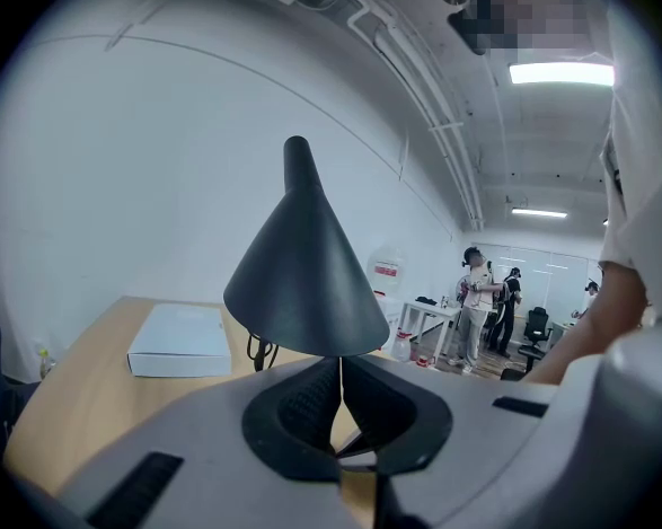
<question>Which is closer to where the photo was taken from, the spot at [202, 178] or the spot at [399, 118]?</question>
<answer>The spot at [202, 178].</answer>
<question>Which is closer to where the photo was taken from, the spot at [256, 217] or the spot at [402, 204]?</question>
<answer>The spot at [256, 217].</answer>
<question>Which is closer to where the photo was taken from, the spot at [446, 178] or the spot at [418, 229]?</question>
<answer>The spot at [418, 229].</answer>
<question>How far is the spot at [256, 217] from the spot at [402, 204]?</question>
<answer>Approximately 1.57m.</answer>
<question>Find the distance between the spot at [235, 159] and the camera.</question>
<answer>Approximately 0.75m.</answer>
